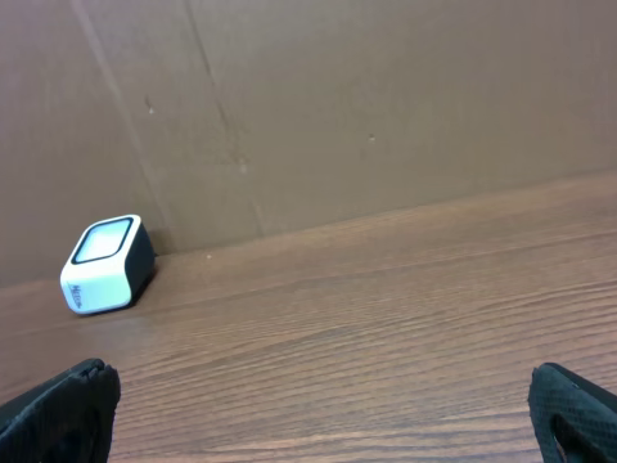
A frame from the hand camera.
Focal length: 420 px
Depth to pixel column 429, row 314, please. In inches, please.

15.6 in

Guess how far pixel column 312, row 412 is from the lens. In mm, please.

328 mm

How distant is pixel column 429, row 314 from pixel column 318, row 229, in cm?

28.0 cm

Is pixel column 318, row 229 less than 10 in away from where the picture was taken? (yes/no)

no

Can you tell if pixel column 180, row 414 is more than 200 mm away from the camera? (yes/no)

yes

